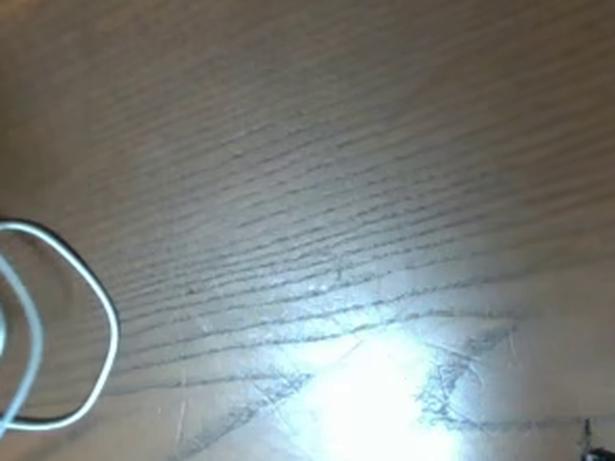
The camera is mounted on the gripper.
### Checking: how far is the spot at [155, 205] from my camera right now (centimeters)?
It's about 27.2 cm away.

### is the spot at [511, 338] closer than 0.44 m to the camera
Yes.

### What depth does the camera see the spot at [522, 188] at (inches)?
It's about 10.2 in away.

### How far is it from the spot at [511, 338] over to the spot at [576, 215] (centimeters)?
I get 5.4 cm.

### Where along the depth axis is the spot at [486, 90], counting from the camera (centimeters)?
I'd estimate 25.0 cm.

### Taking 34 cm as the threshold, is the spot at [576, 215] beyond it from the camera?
No.

